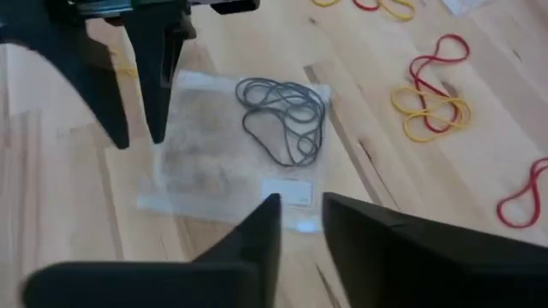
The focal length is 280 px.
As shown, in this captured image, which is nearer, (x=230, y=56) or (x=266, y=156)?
(x=266, y=156)

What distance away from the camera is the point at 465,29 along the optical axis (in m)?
0.325

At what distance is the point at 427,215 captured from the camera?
9.77 inches

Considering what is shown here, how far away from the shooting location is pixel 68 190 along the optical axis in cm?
25.9

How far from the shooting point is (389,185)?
0.849 feet

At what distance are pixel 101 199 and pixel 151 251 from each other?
0.071 meters

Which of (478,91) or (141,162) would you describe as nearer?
(141,162)

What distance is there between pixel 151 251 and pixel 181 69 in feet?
0.629

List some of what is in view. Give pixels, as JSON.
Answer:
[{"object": "clear plastic bag", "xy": [214, 162]}]

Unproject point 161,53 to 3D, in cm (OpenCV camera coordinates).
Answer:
(-6.5, -5.9, 15.8)

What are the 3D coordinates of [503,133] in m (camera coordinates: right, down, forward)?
(0.230, -0.023, 0.277)

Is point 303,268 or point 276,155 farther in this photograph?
point 276,155

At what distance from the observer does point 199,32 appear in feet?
1.076

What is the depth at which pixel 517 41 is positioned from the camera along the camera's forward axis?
318 mm

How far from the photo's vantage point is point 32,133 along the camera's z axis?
11.08 inches

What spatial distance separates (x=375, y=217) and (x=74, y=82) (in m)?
0.173

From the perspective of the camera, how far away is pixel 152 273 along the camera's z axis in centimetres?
3.6

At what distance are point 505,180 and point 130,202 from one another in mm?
352
